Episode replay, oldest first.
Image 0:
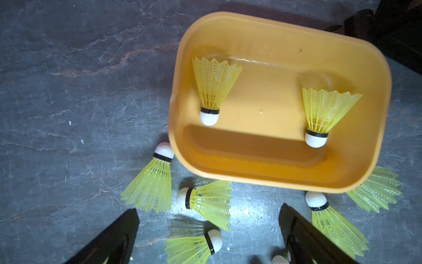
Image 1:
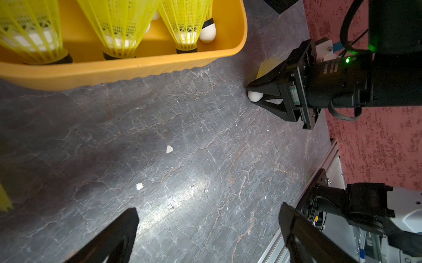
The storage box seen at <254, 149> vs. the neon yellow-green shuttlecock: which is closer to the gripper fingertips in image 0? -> The neon yellow-green shuttlecock.
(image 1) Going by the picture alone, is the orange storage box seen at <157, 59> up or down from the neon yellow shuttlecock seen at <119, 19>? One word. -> Down.
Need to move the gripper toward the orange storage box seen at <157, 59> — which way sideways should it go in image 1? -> Left.
